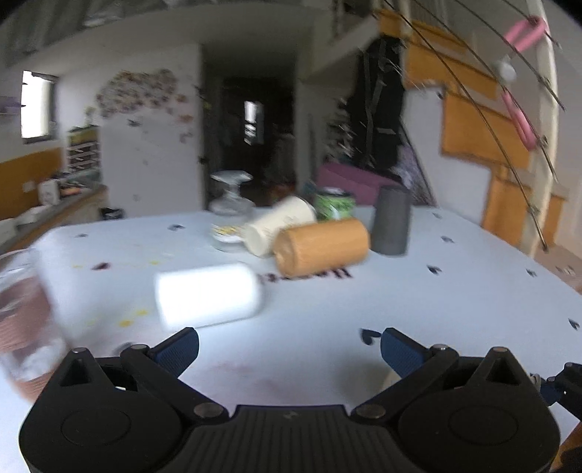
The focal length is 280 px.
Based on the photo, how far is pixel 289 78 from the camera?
12.707 ft

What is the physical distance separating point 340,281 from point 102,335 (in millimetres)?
311

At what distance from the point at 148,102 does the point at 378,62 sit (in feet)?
7.673

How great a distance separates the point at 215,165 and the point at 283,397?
4187mm

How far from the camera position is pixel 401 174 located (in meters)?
1.052

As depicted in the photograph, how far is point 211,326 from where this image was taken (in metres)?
0.275

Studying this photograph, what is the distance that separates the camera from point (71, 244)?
47.1cm

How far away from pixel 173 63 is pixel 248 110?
2213 millimetres

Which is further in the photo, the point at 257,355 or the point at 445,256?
the point at 445,256

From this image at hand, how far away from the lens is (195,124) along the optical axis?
254.3 centimetres

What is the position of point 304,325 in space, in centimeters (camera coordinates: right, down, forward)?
(1.5, 9.4, 28.3)

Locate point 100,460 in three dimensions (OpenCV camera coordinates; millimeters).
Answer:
(-39, 43, 31)

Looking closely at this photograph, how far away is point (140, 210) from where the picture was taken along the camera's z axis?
2.706 meters

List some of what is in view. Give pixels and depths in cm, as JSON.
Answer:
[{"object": "white cup", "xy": [207, 295], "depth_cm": 25.8}, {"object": "table", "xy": [364, 310], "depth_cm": 30.8}]

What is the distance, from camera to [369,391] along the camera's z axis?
0.199 meters

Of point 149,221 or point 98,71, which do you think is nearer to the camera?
point 149,221

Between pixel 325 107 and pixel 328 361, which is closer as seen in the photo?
pixel 328 361

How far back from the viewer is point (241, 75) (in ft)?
12.775
